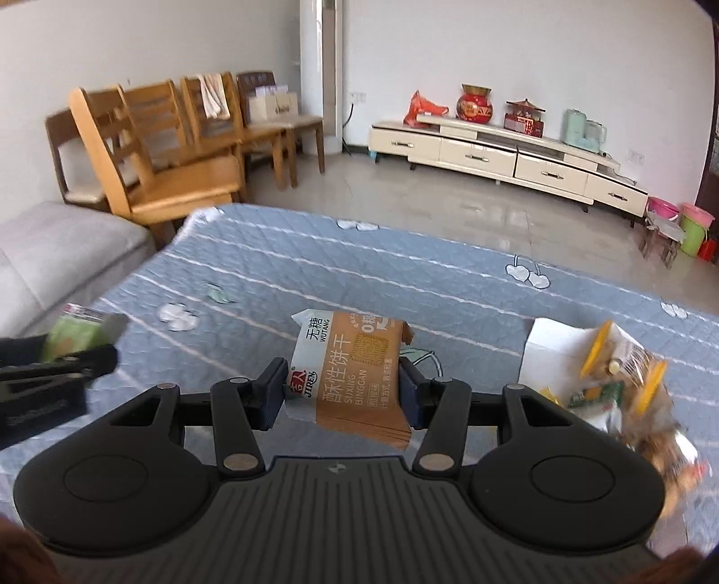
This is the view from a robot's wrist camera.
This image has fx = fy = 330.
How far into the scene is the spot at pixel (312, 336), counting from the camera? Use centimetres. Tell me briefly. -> The range from the camera to the spot at pixel (312, 336) is 13 cm.
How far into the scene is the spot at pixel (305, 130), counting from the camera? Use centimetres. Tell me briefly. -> The range from the camera to the spot at pixel (305, 130) is 187 cm.
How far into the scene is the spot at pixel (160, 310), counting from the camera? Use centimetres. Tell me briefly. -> The range from the camera to the spot at pixel (160, 310) is 36 cm.
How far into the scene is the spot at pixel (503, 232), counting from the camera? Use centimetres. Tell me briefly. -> The range from the camera to the spot at pixel (503, 232) is 159 cm.
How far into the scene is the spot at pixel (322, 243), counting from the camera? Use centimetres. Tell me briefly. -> The range from the camera to the spot at pixel (322, 243) is 49 cm.
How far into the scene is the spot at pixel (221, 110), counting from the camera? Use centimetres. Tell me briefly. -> The range from the camera to the spot at pixel (221, 110) is 163 cm.
